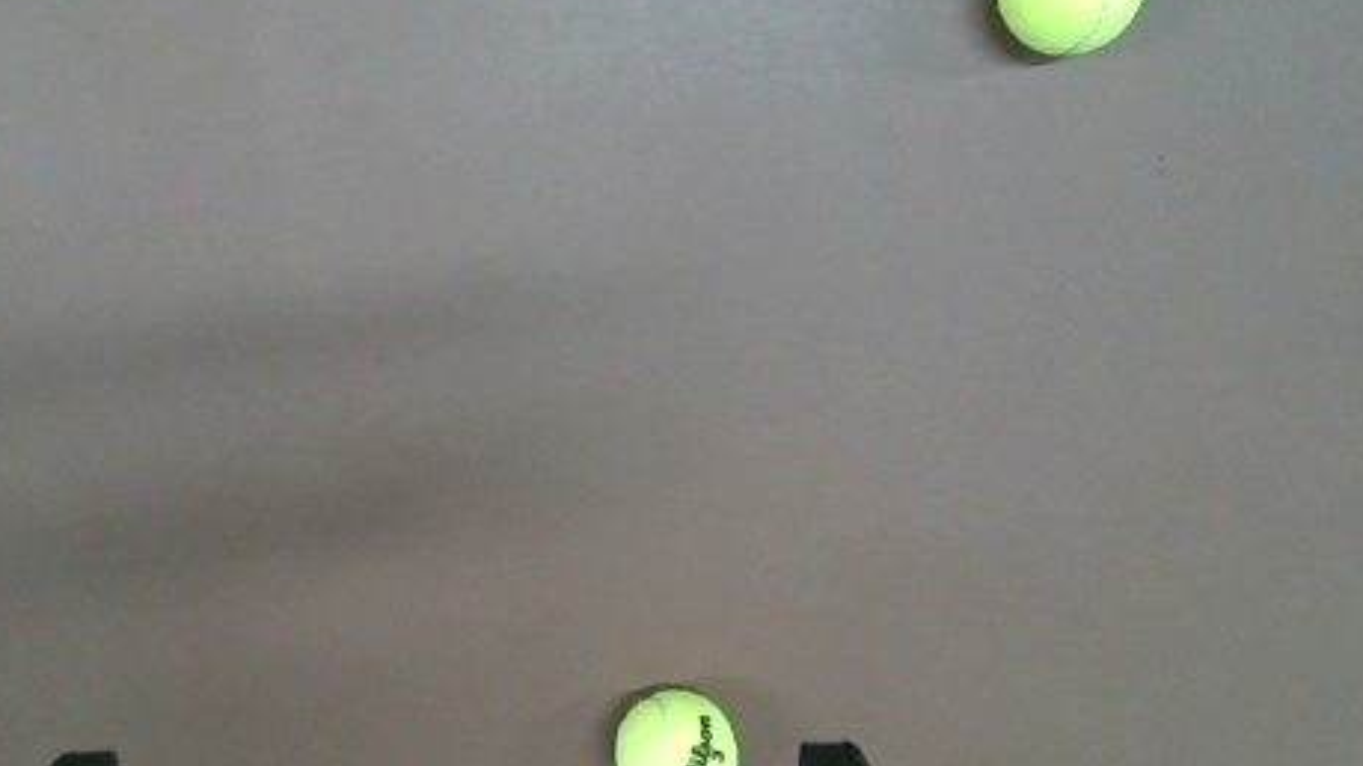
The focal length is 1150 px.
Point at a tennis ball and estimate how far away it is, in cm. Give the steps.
Pixel: (672, 758)
Opposite edges: (613, 754), (737, 754)
Size in the image = 737 - 613 = 124 px
Physical size: about 6.8 cm
Distance from the camera = focal length * physical size / size in the image = 1150 * 6.8 / 124 = 63.1 cm
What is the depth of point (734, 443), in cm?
64.6
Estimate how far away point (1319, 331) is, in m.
0.628
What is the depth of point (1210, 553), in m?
0.655
